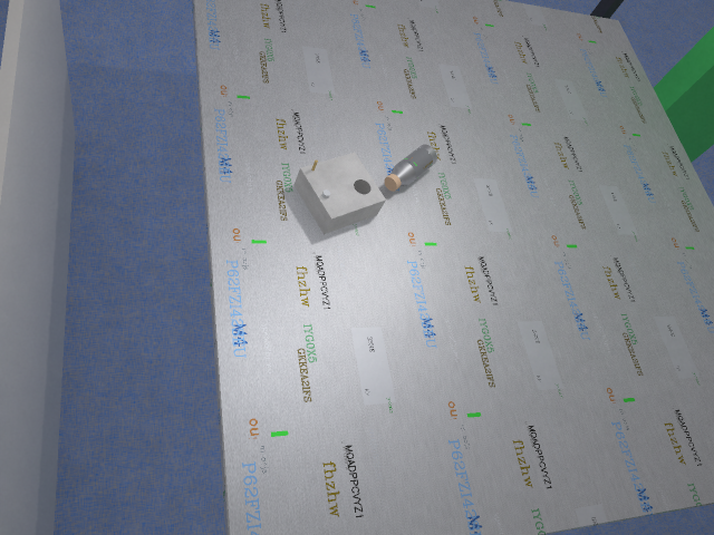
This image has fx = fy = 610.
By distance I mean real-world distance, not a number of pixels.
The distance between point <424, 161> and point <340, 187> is 8.0 in.
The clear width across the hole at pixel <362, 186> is 1.3 in.
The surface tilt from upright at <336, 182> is 90°.
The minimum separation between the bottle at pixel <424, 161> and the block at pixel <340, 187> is 1.8 in.
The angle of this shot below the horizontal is 56°.
